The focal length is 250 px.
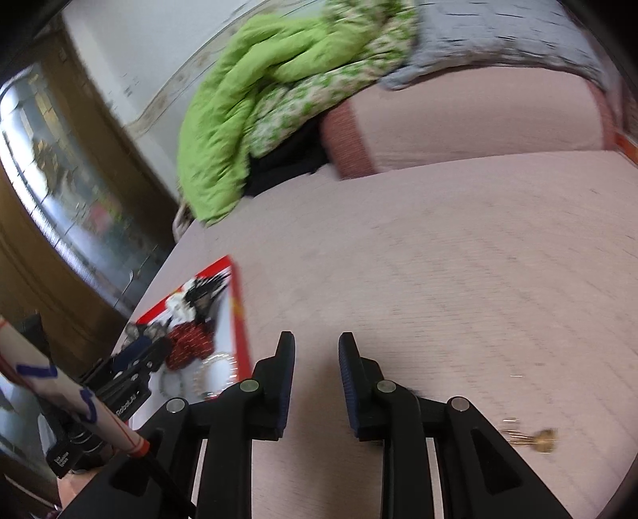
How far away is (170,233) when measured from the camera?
1.028m

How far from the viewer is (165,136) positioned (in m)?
0.866

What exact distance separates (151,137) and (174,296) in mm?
1037

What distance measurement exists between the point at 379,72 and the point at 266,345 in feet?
1.787

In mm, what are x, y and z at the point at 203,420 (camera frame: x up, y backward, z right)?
(-46, -61, -35)

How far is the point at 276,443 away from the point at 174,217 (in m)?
1.168

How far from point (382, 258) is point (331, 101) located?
15.24 inches

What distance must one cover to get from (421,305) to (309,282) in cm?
15.1

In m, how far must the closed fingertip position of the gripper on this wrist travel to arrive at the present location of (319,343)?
0.125

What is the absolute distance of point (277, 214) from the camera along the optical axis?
0.495 m

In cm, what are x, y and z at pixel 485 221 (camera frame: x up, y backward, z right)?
(6.9, -25.3, 21.9)

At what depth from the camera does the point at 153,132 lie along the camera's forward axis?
851mm

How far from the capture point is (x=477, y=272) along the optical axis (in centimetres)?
21.7

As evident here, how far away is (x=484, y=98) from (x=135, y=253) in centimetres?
128.4

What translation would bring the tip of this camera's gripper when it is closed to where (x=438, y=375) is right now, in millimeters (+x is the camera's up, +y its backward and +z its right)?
(-48, -44, 102)

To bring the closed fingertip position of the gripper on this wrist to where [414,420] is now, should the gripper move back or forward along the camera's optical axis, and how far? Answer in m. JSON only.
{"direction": "back", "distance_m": 0.072}

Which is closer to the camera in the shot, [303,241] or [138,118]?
[303,241]

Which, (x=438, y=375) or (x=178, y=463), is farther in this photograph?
(x=438, y=375)

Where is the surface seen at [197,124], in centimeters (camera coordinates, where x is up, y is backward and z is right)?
(43.8, -55.5, -34.2)

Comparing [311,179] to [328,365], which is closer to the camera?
[328,365]

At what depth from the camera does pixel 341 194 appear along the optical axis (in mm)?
462

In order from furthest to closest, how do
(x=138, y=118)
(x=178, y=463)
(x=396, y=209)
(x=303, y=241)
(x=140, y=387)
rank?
(x=138, y=118) → (x=303, y=241) → (x=396, y=209) → (x=140, y=387) → (x=178, y=463)

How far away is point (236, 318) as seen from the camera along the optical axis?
11.78 inches

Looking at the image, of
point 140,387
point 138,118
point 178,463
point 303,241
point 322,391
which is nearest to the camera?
point 178,463

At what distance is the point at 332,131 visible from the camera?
1.582ft

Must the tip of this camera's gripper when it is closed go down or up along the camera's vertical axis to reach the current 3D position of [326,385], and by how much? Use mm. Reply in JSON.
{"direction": "down", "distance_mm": 67}

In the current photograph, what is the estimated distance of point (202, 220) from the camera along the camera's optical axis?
2.048ft
